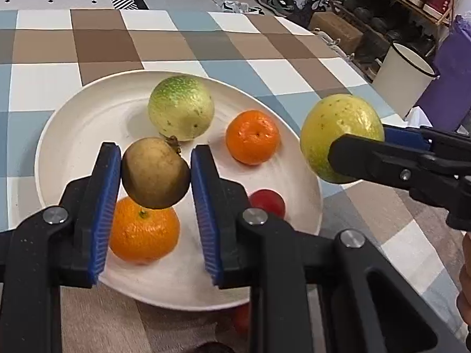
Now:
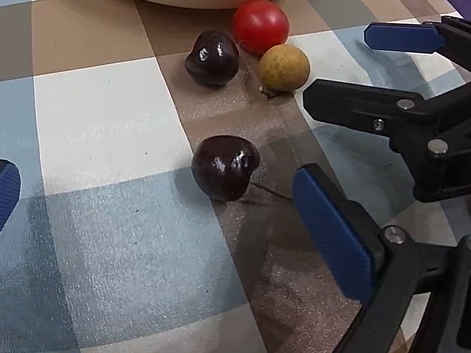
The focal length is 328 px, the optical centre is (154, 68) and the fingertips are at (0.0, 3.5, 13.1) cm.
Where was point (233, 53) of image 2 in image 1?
out of view
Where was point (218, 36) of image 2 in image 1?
[219, 349]
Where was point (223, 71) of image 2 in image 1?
out of view
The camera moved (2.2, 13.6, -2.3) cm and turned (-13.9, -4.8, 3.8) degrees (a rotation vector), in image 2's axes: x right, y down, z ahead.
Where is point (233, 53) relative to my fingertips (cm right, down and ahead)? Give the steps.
In image 1: out of view, so can't triangulate
Estimated depth ≈ 17.8 cm
Right of the camera = (x - centre x) · depth / focal length = (233 - 154) · 17.8 / 328 = 4.3 cm
Down from the camera = (y - centre y) · depth / focal length = (53 - 68) · 17.8 / 328 = -0.8 cm
From the fingertips = (right, down, depth) - fingertips = (4.3, -0.8, 17.8) - (0.0, 3.5, 13.1) = (4.3, -4.3, 4.7) cm
Between the fingers? no
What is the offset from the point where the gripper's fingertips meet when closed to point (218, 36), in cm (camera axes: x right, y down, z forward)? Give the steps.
In image 1: (219, 349)
Lens distortion: too large to triangulate
Estimated depth ≈ 18.1 cm
Right of the camera = (x - centre x) · depth / focal length = (218 - 154) · 18.1 / 328 = 3.5 cm
Down from the camera = (y - centre y) · depth / focal length = (36 - 68) · 18.1 / 328 = -1.8 cm
From the fingertips = (right, down, depth) - fingertips = (3.5, -1.8, 18.1) - (0.0, 3.5, 13.1) = (3.5, -5.3, 5.0) cm
Between the fingers? no
